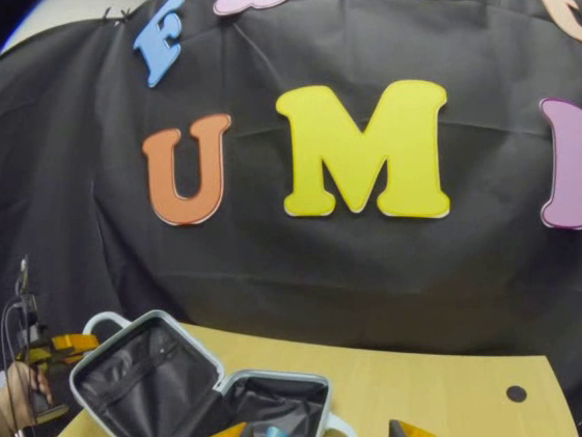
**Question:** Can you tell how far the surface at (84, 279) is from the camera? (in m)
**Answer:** That's 1.098m.

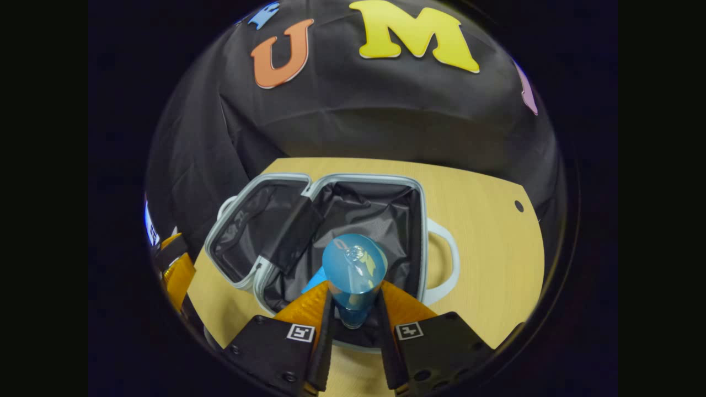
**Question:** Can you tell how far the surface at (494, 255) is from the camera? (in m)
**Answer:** That's 0.262m.

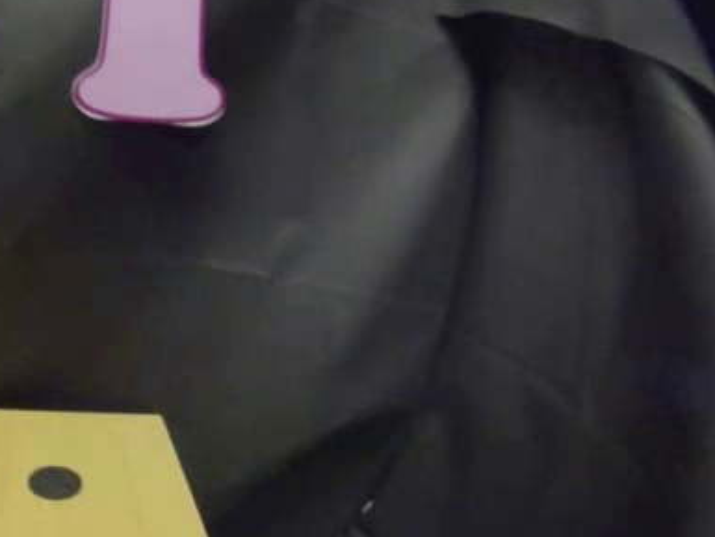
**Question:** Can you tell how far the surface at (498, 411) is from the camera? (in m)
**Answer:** That's 0.754m.

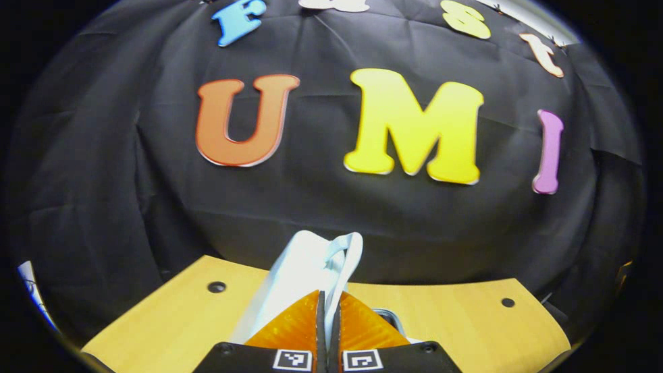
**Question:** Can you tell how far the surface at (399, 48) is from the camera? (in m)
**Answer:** That's 0.434m.

